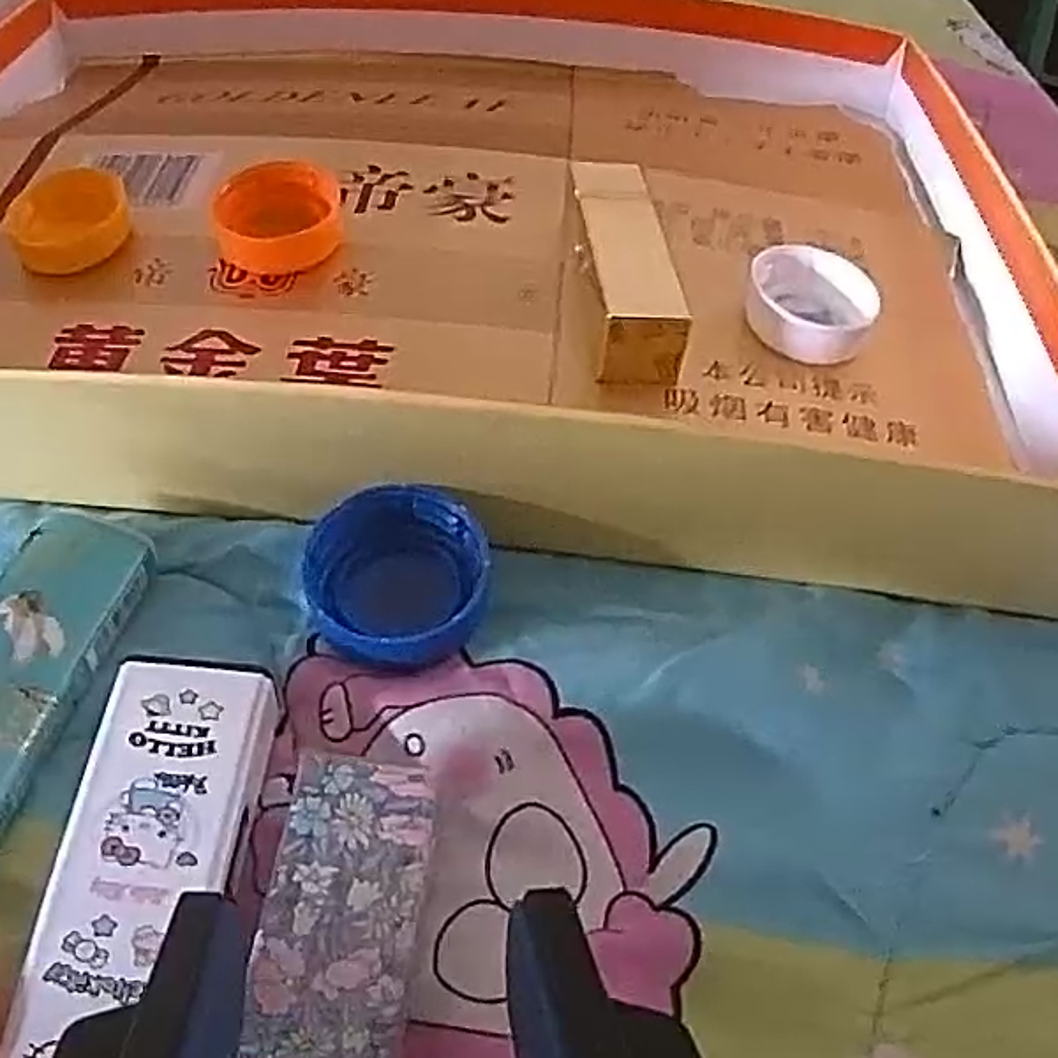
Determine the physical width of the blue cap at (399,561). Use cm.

Around 3.1 centimetres.

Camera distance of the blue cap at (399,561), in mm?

Around 184 millimetres.

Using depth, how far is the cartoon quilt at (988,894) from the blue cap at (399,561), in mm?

Around 112 millimetres.

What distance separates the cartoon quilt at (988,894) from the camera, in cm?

Around 14.7 centimetres.

